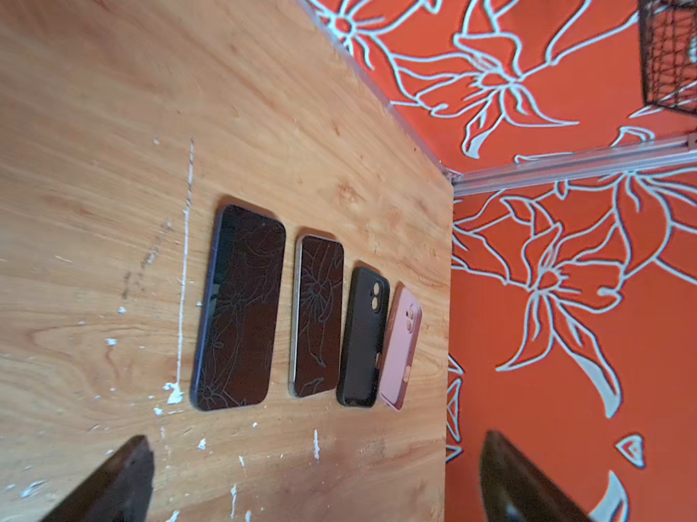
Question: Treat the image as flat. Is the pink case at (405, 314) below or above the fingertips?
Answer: The pink case at (405, 314) appears above the fingertips in the image.

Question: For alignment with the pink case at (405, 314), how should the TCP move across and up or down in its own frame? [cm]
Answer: The in-plane displacement from the gripper axis to the pink case at (405, 314) amounts to 14.5 cm right and 22.3 cm down.

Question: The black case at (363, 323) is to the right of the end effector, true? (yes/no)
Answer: yes

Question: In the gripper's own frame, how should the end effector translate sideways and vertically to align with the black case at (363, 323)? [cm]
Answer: It's 6.9 cm right and 17.7 cm down in the gripper's frame.

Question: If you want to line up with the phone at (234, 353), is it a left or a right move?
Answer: I'm going with left.

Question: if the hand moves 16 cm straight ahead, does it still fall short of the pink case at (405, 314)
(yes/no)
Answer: yes

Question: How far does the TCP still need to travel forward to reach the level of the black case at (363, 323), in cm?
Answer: Approx. 28.5 cm.

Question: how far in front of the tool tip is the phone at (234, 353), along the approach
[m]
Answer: About 0.153 m along the axis.

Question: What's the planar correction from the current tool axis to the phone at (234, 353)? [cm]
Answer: The in-plane displacement from the gripper axis to the phone at (234, 353) amounts to 5.7 cm left and 10.3 cm down.

